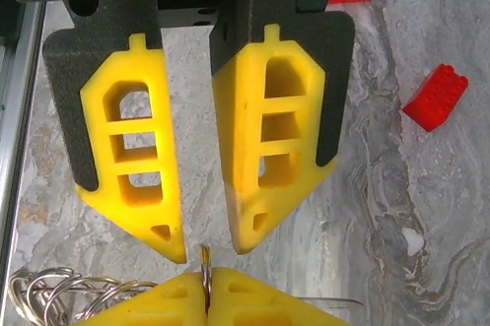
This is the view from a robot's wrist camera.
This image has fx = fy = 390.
(1) How far ahead along the tool axis is the studded red plastic brick at pixel x=430, y=107 from the TCP?
A: 0.159 meters B: 0.102 meters C: 0.248 meters D: 0.066 meters
Solution: C: 0.248 meters
(2) By how much, and which way, is the studded red plastic brick at pixel x=430, y=107 off to the side of the gripper?
A: left 0.200 meters B: right 0.200 meters
Solution: B: right 0.200 meters
